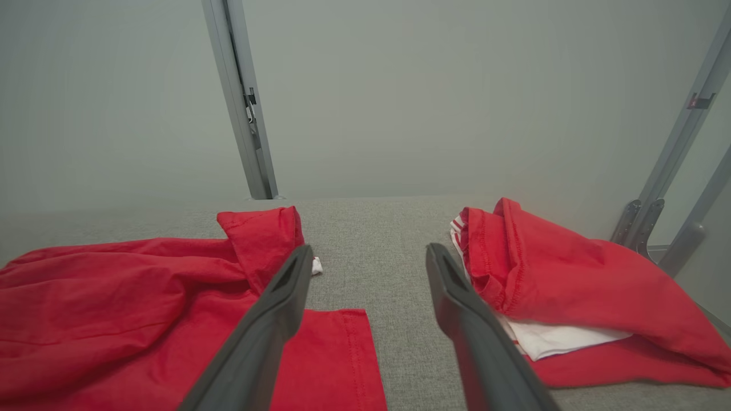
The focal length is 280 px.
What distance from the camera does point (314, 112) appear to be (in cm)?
64.9

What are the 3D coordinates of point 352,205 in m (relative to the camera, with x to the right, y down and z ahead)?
(-0.019, -0.032, 0.422)

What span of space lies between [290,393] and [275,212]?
0.14 meters

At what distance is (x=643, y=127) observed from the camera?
0.64 metres

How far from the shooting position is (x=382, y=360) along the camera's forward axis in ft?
0.65

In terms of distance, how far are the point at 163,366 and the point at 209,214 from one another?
0.26 m

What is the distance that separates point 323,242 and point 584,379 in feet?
0.84

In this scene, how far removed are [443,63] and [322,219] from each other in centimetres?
46.0

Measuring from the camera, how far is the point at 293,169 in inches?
28.40

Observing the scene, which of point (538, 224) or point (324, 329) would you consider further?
point (538, 224)

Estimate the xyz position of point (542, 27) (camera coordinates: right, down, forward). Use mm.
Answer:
(361, -406, 554)

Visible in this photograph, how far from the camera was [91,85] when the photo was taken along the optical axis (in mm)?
597

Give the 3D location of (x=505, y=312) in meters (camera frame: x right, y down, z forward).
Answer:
(0.103, 0.063, 0.206)

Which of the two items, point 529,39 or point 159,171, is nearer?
point 529,39

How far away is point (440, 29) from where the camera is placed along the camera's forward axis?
563 millimetres

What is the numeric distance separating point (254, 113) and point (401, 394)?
65.9cm

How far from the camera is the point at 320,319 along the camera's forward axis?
0.21m

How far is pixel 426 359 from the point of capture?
200 millimetres

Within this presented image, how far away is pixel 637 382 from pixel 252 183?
0.77m

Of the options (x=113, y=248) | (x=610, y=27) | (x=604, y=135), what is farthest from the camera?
(x=604, y=135)

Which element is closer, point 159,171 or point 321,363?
point 321,363

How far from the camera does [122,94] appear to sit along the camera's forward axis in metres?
0.61

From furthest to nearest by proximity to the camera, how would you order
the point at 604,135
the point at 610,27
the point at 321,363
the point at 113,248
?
the point at 604,135 → the point at 610,27 → the point at 113,248 → the point at 321,363
